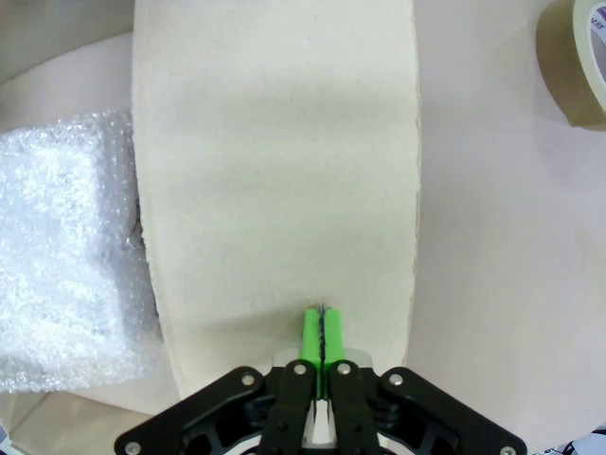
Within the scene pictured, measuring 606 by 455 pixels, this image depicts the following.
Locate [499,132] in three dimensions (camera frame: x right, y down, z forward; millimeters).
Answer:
(135, -70, 197)

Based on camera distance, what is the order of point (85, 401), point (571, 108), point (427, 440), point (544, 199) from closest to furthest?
point (427, 440) → point (571, 108) → point (544, 199) → point (85, 401)

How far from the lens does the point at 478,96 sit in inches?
7.56

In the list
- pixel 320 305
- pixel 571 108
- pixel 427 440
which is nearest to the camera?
pixel 427 440

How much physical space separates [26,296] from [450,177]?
0.994ft

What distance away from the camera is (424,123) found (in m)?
0.201

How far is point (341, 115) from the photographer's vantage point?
4.52 inches

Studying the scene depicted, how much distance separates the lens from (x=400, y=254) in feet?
0.429

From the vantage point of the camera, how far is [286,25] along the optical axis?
0.105 meters

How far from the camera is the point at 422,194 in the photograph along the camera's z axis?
0.699 ft

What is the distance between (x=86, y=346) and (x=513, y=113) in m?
0.337

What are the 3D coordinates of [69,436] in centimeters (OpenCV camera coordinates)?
(-23.5, 20.2, 23.5)

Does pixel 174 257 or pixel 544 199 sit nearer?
pixel 174 257

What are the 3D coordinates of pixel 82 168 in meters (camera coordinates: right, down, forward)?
(-0.122, -0.037, 0.157)

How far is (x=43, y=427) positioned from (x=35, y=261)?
0.222m

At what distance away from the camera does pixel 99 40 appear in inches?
7.47

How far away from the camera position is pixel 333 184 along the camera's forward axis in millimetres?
122

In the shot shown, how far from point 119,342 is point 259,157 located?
6.47 inches

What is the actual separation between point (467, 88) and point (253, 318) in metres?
0.193

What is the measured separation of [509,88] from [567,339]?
0.756 feet

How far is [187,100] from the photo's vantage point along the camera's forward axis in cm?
11.1

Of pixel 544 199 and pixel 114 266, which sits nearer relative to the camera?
pixel 114 266
